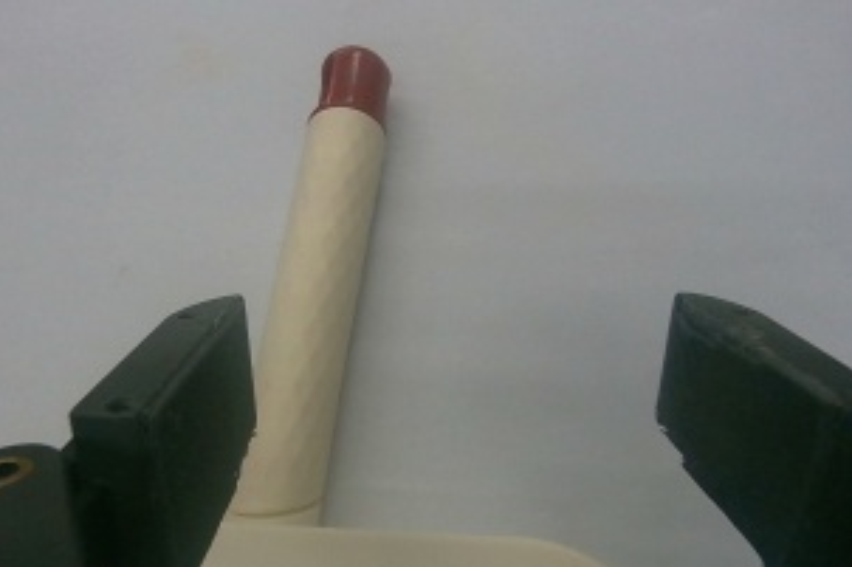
<question>The brush handle at x=328, y=297: how wide?</question>
<answer>21 millimetres</answer>
<question>Range to the brush handle at x=328, y=297?</question>
<answer>158 millimetres</answer>
